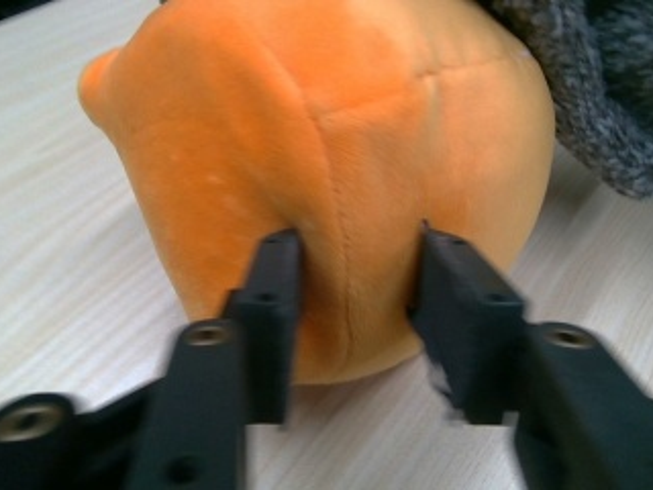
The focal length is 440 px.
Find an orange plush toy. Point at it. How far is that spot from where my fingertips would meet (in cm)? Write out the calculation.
Where the fingertips would meet: at (360, 274), depth ≈ 11.4 cm
Orange plush toy: at (319, 154), depth ≈ 10.3 cm
Forward = object depth − fingertip depth = 10.3 − 11.4 = -1.1 cm
Right of the fingertips ≈ -1.0 cm
Down from the fingertips ≈ -2.9 cm
Straight-line distance = √(forward² + right² + down²) = √((-1.1)² + (-1.0)² + (-2.9)²) = 3.3 cm
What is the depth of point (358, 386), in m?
0.153
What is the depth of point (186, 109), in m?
0.097
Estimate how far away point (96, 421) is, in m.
0.063
